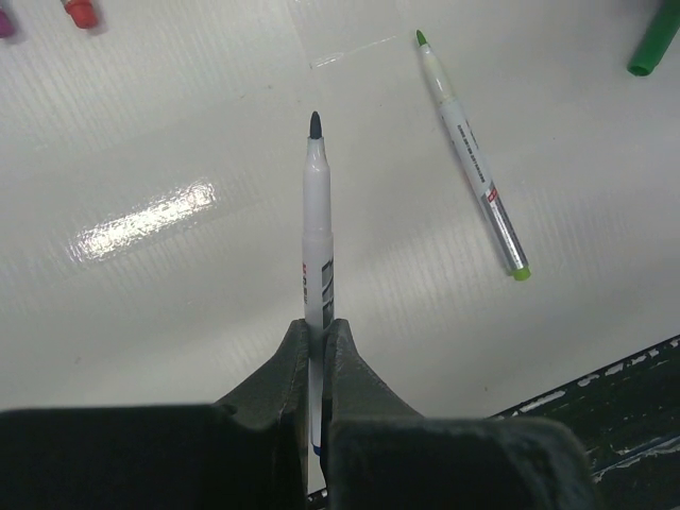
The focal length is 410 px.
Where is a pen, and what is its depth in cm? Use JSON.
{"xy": [452, 112], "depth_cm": 20.0}
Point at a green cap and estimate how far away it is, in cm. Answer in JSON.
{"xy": [660, 36], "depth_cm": 20.2}
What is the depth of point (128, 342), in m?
0.21
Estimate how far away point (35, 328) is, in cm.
20.1
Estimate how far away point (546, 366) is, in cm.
24.0
